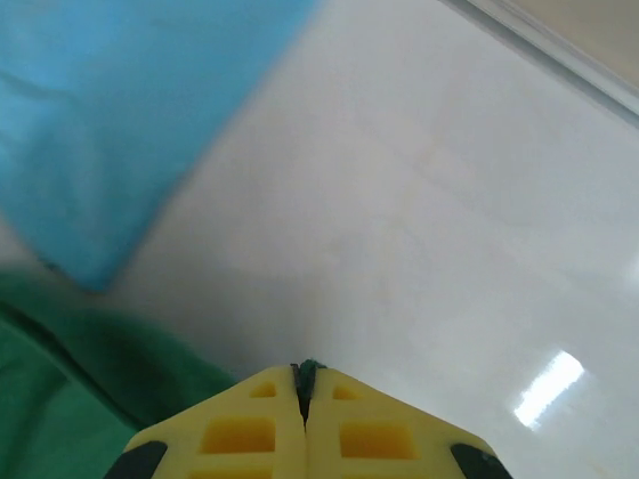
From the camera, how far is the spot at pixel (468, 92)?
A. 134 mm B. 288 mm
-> B. 288 mm
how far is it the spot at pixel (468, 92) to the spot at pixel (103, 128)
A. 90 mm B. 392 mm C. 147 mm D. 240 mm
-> D. 240 mm
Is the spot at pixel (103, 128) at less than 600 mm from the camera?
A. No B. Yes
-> B. Yes
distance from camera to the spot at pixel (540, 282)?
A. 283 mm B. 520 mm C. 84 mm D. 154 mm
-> A. 283 mm
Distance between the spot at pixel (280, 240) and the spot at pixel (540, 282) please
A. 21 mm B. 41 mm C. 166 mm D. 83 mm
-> C. 166 mm
